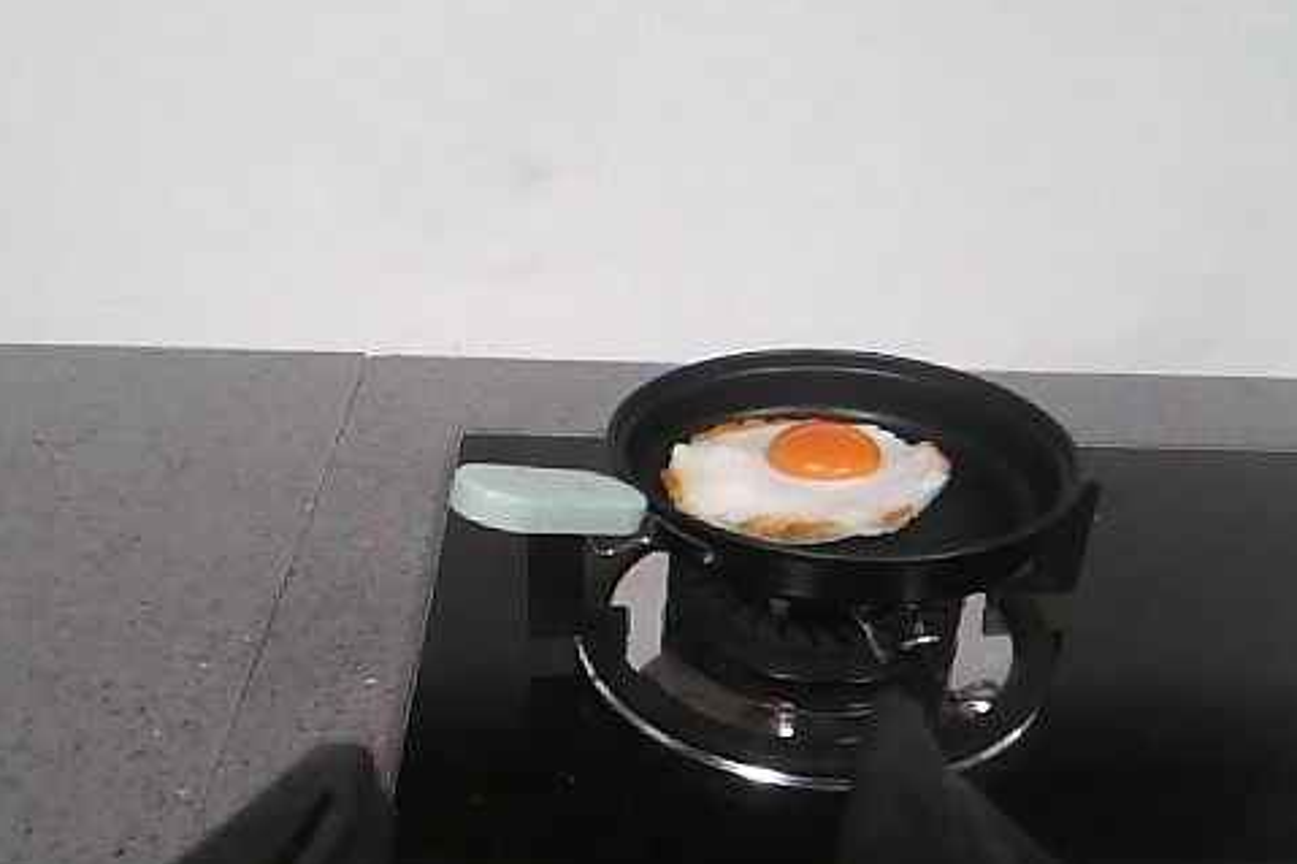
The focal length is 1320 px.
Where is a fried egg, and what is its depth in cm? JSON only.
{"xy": [808, 478], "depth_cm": 47.0}
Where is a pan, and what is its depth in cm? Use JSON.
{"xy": [1019, 478], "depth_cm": 47.5}
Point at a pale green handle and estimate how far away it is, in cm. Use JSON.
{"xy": [545, 499], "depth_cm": 37.5}
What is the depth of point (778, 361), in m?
0.529
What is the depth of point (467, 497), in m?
0.375
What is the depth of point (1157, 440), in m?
0.682
